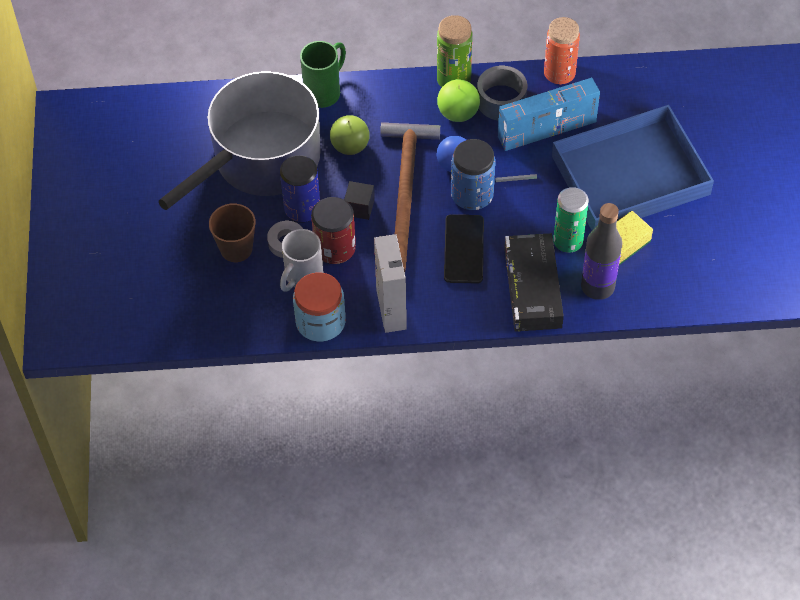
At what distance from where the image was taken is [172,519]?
3668mm

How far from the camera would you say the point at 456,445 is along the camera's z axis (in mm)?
3749

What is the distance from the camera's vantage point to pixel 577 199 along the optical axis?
3076mm

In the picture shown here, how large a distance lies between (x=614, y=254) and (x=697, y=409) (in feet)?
2.883

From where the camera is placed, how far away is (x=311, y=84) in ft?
10.840

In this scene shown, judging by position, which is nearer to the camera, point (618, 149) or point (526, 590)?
point (618, 149)

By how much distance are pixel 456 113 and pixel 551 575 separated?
0.970 meters

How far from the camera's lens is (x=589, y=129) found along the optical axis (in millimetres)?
3322

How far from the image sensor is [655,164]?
3274mm

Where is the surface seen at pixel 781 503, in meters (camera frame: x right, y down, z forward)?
(0.785, 0.419, 3.669)

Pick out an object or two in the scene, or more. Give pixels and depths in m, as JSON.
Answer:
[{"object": "mug", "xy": [300, 257], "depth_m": 3.174}, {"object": "hammer", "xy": [407, 173], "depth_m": 3.243}]

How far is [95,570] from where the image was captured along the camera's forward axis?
11.846 feet

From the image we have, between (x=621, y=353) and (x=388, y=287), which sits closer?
(x=388, y=287)

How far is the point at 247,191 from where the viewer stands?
325.0 centimetres

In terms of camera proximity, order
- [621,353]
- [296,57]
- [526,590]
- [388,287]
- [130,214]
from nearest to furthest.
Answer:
[388,287] → [130,214] → [526,590] → [621,353] → [296,57]

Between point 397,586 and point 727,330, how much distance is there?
909 millimetres

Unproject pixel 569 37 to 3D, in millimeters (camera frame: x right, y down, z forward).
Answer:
(311, -481, 3268)

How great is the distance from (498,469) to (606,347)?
380 millimetres
